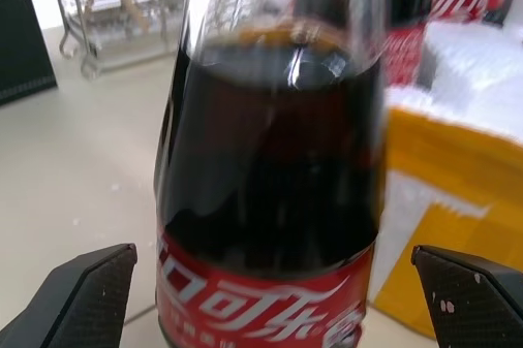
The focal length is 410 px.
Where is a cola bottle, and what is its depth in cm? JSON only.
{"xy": [271, 167], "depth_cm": 7.5}
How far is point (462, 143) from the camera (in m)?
0.121
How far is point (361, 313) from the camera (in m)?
0.109
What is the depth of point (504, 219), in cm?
12.7
